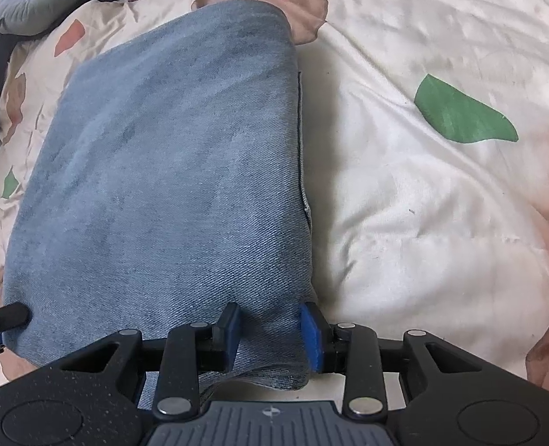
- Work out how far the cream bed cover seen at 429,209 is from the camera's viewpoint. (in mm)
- I'd estimate 159 millimeters.
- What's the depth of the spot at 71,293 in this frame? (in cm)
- 16.8 centimeters or so.
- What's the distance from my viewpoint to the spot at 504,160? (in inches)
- Approximately 6.0 inches.
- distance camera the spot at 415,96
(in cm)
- About 18.8 centimeters.
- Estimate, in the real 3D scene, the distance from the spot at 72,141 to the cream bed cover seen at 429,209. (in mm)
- Somewhere around 268 millimeters.
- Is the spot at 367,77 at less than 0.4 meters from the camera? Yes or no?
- Yes
